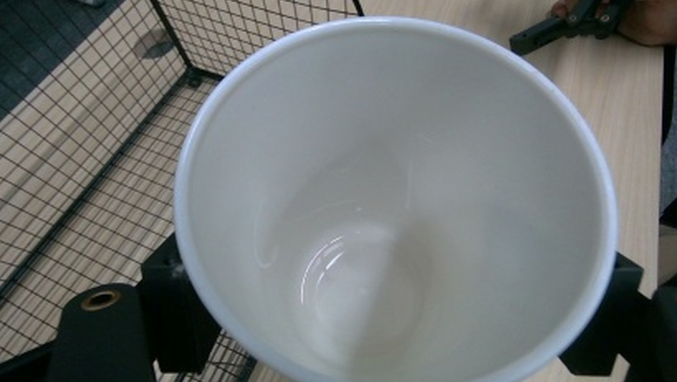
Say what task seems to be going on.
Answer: The gripper seems to be picking up or placing a white cup near a wire mesh basket.
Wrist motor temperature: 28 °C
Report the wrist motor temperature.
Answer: 28 °C
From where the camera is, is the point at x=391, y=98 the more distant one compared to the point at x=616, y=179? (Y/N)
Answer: N.
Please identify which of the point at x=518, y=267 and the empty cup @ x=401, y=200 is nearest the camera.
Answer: point at x=518, y=267
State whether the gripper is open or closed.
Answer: The gripper's jaws are apart, on either side of the white cup.
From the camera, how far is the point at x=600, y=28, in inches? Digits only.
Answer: 11.6
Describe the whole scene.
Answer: A white, empty cup seen from above fills most of the view, with black gripper jaws on either side of it. Behind it are a black wire mesh basket on the left and a light wood-grained table. At the top right, part of a hand is next to a black device.
